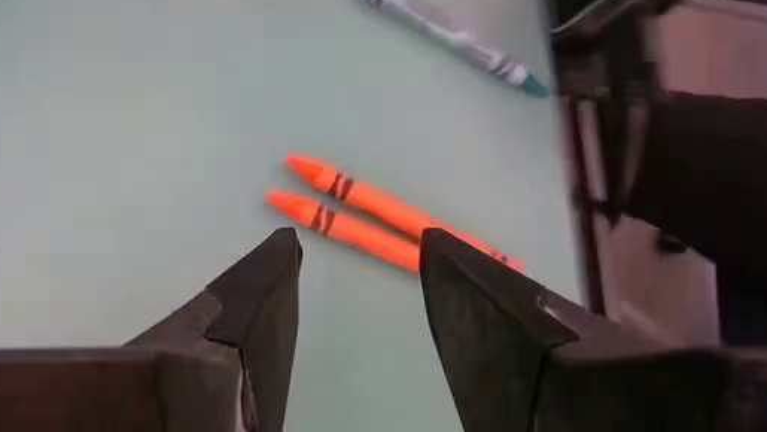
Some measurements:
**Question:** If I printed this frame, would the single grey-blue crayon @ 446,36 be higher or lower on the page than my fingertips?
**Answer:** Higher.

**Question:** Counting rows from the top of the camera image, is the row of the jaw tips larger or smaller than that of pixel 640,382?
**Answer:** Smaller.

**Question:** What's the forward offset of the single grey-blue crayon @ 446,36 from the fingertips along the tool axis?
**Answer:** Approximately 0.111 m.

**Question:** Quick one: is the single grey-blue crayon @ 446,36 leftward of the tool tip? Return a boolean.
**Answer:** False

